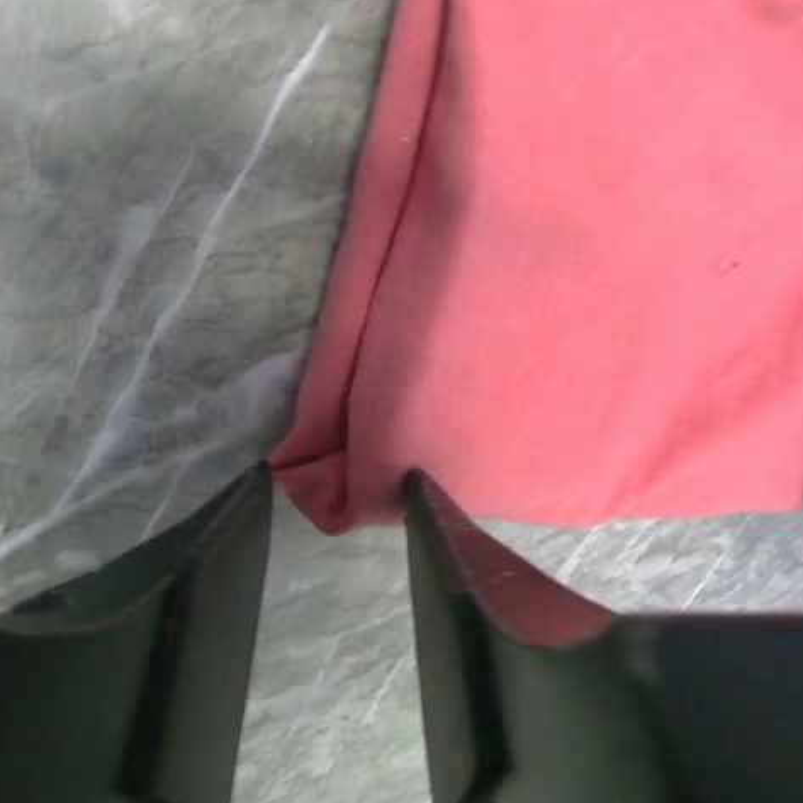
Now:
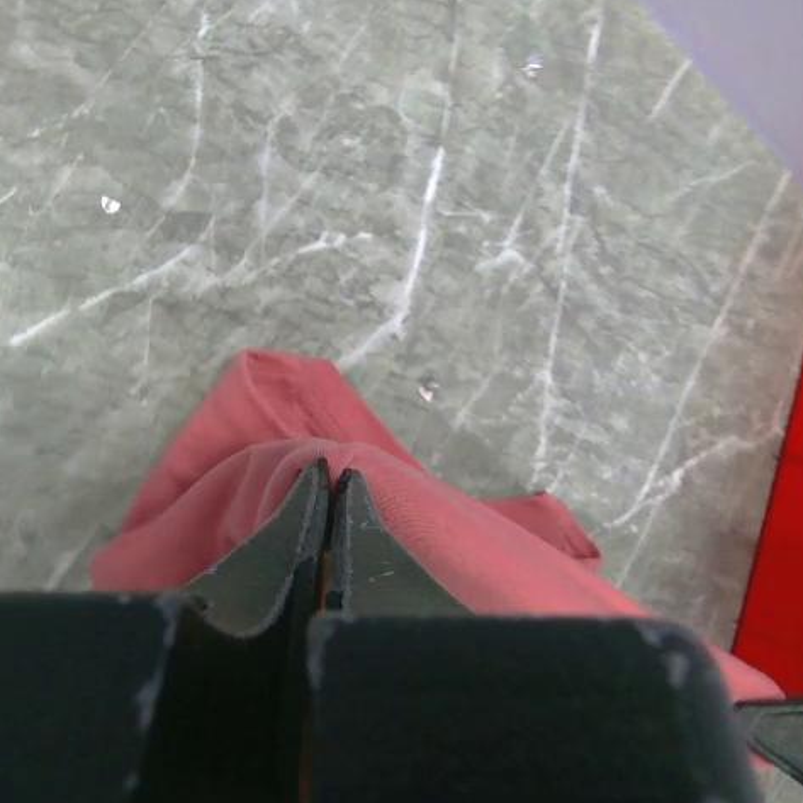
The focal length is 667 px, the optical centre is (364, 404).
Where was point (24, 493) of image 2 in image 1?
[24, 58]
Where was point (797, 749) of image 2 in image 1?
out of view
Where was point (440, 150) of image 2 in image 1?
out of view
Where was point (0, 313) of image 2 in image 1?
out of view
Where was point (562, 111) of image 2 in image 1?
out of view
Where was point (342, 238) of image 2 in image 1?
out of view
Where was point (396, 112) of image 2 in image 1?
out of view
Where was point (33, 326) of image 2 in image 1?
out of view
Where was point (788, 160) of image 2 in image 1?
out of view
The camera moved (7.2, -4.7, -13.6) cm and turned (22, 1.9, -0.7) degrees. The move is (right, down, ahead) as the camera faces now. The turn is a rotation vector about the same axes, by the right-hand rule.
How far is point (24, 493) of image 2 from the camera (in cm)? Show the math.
Match in image 1: (24, 58)
Lens distortion: small
Corrected for the turn = (24, 58) rotated by (-22, -1.9, 0.7) degrees = (38, 334)
Parallax in y = 334 − 493 = -159 px
Pixels from centre = 334 − 404 = -70 px
Depth = (focal length × move down − pixels from centre × move ahead) ÷ parallax = (667 × (-4.7) − (-70) × (-13.6)) ÷ (-159) = (-3134.9 − 952) ÷ (-159) = -4086.9 ÷ (-159) = 25.7 cm
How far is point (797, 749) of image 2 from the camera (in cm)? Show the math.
Match in image 1: out of view, so can't triangulate
Estimated depth ≈ 28.7 cm
